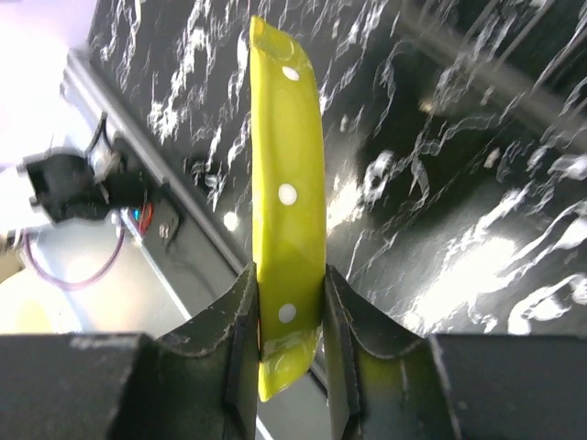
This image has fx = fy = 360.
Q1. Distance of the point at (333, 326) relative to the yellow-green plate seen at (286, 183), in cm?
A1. 4.7 centimeters

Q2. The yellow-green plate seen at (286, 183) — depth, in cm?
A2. 11.6 centimeters

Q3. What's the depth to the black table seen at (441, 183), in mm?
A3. 309 millimeters

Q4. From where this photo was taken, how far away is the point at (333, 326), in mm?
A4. 94 millimeters

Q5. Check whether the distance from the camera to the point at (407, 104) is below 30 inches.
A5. yes

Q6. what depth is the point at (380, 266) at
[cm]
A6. 35.2 centimeters

